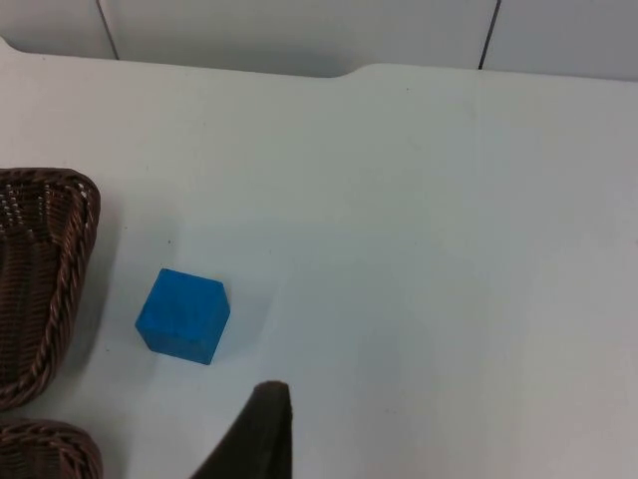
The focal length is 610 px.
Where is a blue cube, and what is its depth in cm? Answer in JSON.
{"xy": [181, 315], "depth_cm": 43.5}
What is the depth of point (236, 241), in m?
0.527
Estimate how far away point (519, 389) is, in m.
0.458
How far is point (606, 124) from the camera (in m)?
0.601
